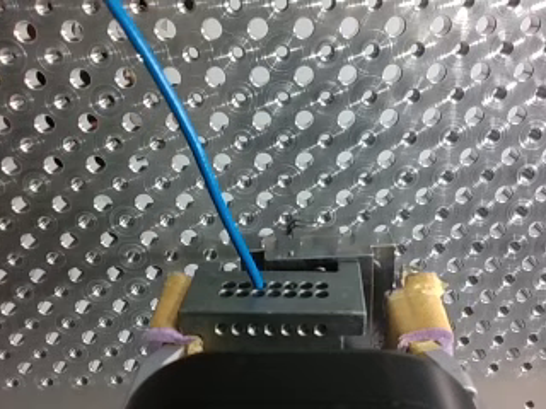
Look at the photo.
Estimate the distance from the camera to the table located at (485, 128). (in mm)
The depth is 242mm.
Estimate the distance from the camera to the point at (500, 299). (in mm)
The depth is 278mm.
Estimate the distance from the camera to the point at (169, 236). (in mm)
The depth is 265mm.
